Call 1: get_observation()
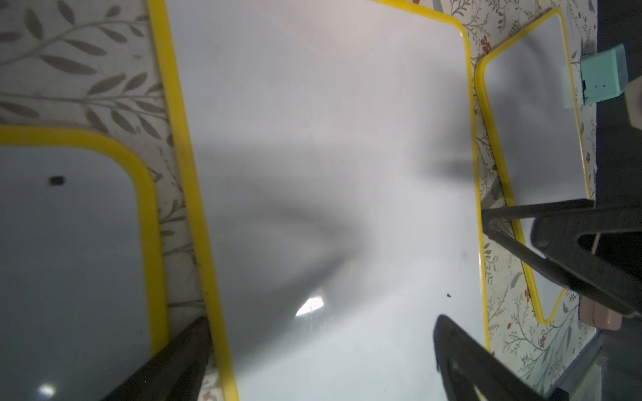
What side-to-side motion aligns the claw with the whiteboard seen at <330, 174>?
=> Right 0.5 centimeters
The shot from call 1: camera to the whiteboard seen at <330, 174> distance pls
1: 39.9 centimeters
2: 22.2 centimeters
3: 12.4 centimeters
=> 3
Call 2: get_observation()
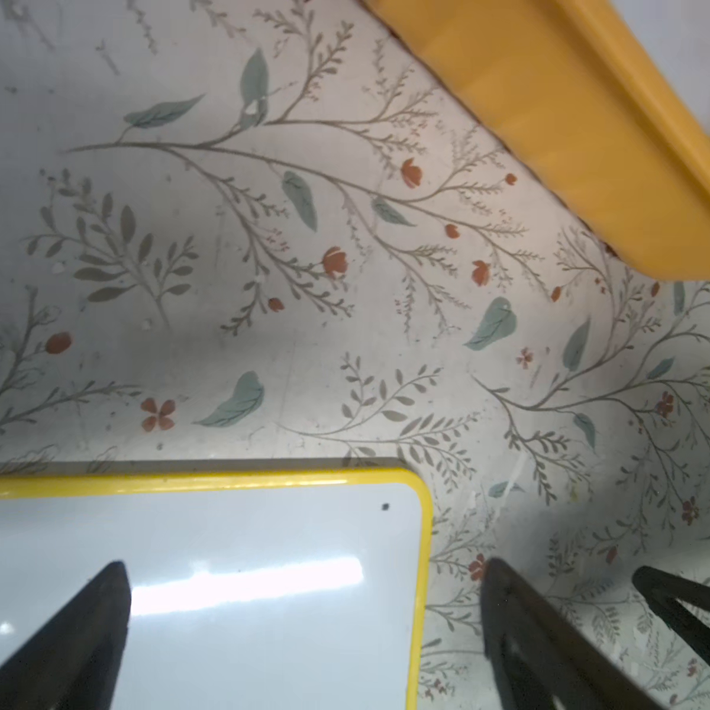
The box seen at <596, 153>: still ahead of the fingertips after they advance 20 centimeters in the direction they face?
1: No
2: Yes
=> 1
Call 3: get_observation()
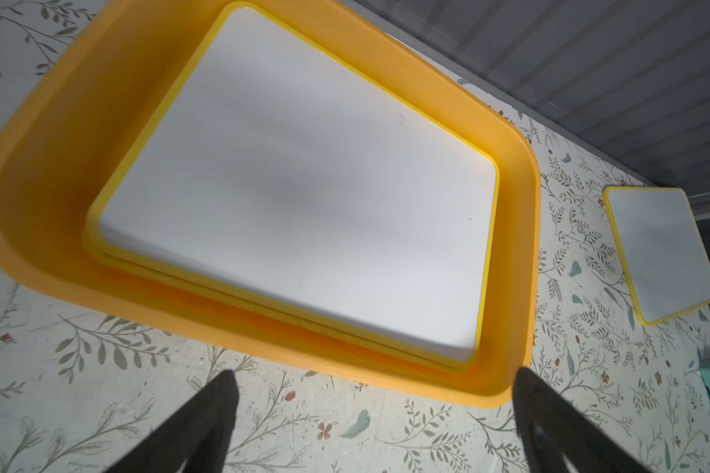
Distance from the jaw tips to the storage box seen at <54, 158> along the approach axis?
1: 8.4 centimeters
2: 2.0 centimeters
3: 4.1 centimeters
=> 1
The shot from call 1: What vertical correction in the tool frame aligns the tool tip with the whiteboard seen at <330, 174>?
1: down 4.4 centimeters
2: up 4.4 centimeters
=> 2
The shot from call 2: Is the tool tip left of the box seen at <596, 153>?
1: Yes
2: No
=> 1
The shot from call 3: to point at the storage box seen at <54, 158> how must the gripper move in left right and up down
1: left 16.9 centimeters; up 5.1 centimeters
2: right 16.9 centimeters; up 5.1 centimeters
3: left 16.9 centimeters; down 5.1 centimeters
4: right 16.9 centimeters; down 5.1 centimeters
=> 1
